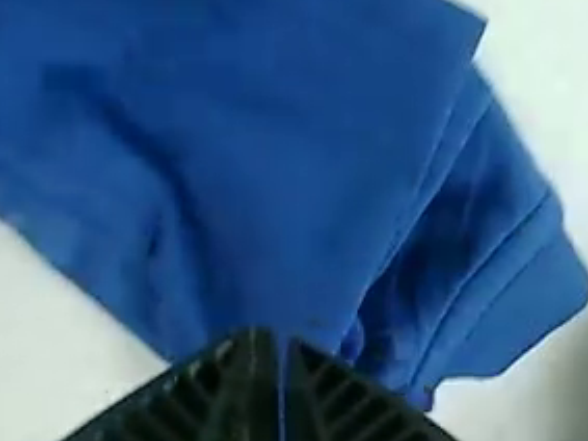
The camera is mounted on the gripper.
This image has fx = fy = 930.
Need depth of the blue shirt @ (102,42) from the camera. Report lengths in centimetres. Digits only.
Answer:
19.7
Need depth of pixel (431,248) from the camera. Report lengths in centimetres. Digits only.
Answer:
20.9
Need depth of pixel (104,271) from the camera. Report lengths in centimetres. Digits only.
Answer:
21.0
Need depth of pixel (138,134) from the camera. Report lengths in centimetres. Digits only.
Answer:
20.0
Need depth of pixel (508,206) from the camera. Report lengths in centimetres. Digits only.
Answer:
20.8
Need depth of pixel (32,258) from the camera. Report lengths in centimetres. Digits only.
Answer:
21.6
